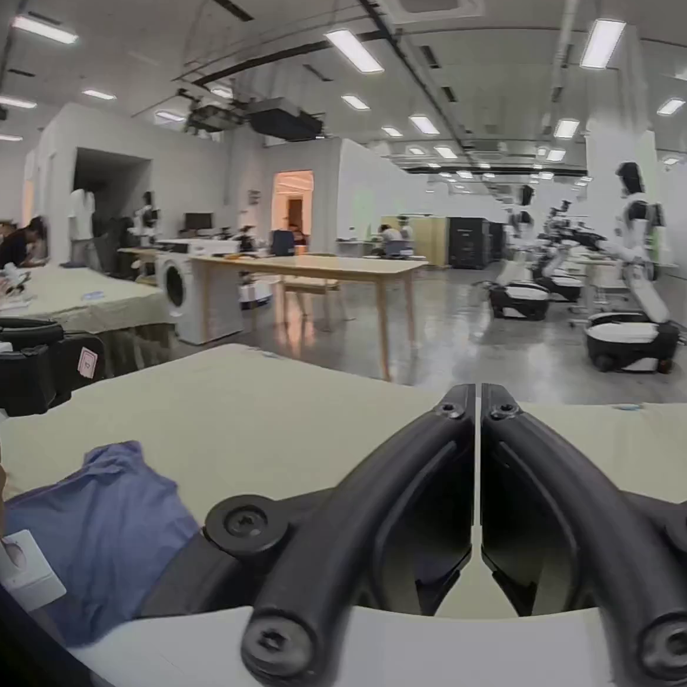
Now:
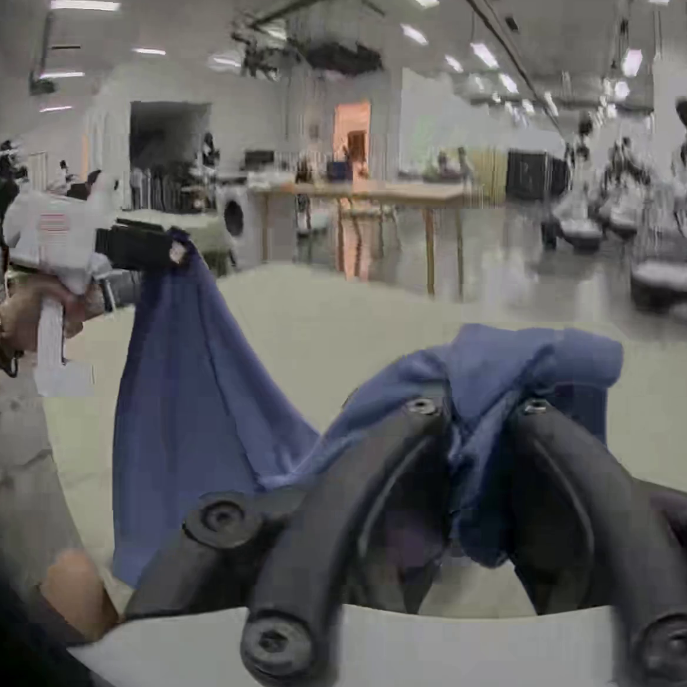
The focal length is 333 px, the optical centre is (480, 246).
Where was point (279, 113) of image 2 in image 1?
[219, 176]
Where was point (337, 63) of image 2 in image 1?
[279, 128]
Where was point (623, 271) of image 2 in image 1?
[574, 331]
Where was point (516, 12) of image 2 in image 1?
[454, 82]
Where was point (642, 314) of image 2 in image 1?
[601, 372]
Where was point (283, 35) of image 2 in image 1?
[228, 95]
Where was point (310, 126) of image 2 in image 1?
[249, 191]
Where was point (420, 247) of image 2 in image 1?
[370, 321]
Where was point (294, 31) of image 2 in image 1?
[239, 92]
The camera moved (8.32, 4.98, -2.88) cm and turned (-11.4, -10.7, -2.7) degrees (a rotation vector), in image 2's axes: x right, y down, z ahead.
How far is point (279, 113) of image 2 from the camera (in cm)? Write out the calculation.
Match in image 1: (219, 176)
Lens distortion: too large to triangulate
Depth by eye ≈ 664.4 cm
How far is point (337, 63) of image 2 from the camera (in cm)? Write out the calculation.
Match in image 1: (279, 128)
Lens distortion: too large to triangulate
Depth by eye ≈ 599.1 cm
